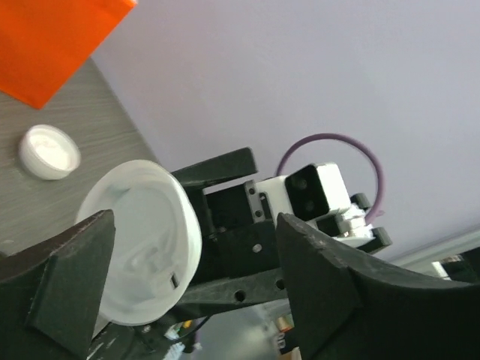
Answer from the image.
Can you confirm the jaws are lined up with the white lid located at x=137, y=190 to within 3 cm? (Y/N)
Answer: N
By how much should the gripper move forward to bring its tips level with the white lid located at x=137, y=190?
Answer: 4.4 cm
